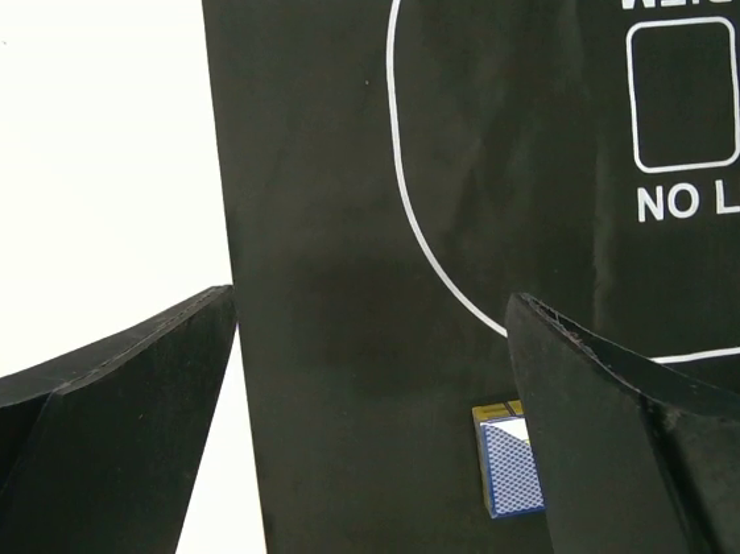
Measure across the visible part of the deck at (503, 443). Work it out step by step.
Real size: about 6.9 cm
Edges: (497, 404), (515, 514)
Apparent size = sqrt((515 - 497)^2 + (514 - 404)^2) = 111 px
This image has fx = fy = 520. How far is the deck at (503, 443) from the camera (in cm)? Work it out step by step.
Distance = focal length * real size / apparent size = 520 * 6.9 / 111 = 32.3 cm
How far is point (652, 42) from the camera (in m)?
0.33
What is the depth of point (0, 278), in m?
0.31
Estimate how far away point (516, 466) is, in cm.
32.0
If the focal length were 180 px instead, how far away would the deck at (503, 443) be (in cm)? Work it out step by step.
Distance = focal length * real size / apparent size = 180 * 6.9 / 111 = 11.2 cm
